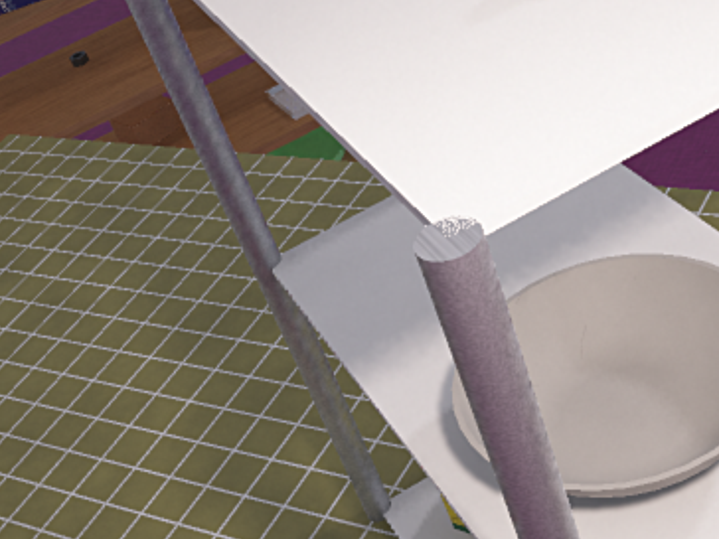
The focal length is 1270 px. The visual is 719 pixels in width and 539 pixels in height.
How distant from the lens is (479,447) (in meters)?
0.54

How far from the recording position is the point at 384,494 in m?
0.88

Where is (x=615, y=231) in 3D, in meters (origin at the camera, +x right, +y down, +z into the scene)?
(0.138, -0.020, 0.679)

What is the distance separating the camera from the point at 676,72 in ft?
1.19

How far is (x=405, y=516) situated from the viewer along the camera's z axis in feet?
2.86

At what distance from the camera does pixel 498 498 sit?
0.56 metres

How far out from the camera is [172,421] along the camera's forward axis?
103.9cm

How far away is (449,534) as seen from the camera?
2.783ft

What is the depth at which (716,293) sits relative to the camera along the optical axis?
1.890 feet

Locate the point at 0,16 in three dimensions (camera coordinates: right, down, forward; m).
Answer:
(-0.508, -0.359, 1.864)
